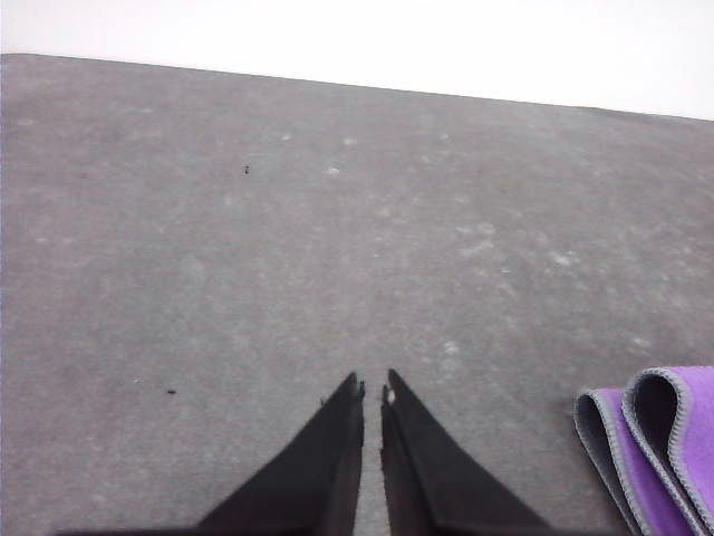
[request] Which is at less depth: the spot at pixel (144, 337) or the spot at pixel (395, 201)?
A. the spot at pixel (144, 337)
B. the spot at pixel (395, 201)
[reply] A
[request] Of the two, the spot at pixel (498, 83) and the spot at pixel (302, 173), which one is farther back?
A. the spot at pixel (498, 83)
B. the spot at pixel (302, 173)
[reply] A
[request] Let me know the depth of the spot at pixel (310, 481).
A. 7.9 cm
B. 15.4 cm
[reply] A
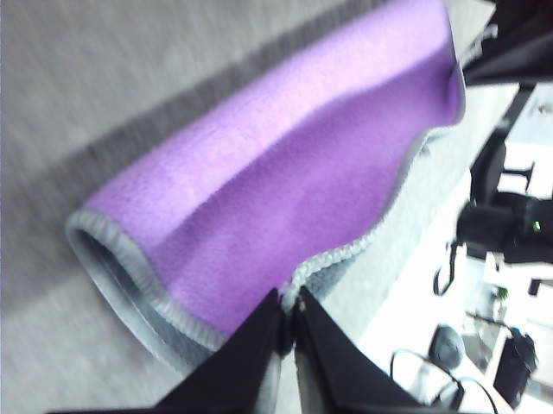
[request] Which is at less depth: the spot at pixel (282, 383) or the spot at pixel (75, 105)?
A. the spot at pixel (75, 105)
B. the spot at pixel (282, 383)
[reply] A
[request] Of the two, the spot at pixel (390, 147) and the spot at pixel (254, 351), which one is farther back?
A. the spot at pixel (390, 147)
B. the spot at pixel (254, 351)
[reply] A
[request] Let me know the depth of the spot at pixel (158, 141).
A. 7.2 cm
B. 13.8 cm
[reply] B
